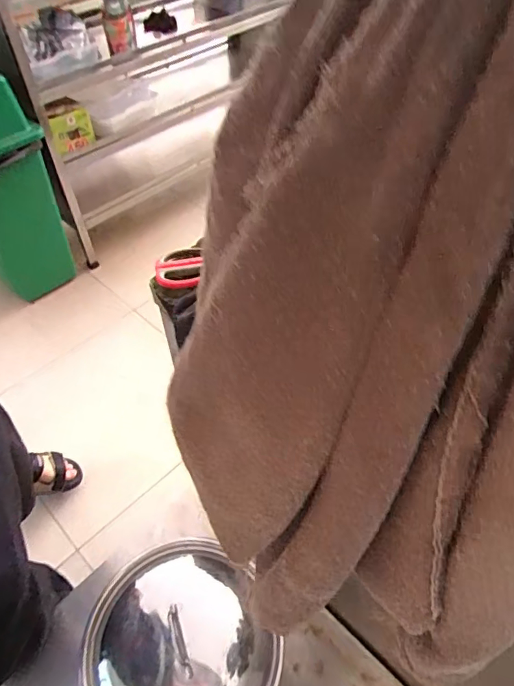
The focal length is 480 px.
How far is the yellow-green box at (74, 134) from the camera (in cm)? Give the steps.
Opposite edges: (66, 111), (78, 151)
Physical size ≈ 13.7 cm
Size in pixels = √((78 − 66)² + (151 − 111)²) = 42 px
Depth = focal length × physical size ÷ size in pixels = 480 × 13.7 ÷ 42 = 156.6 cm
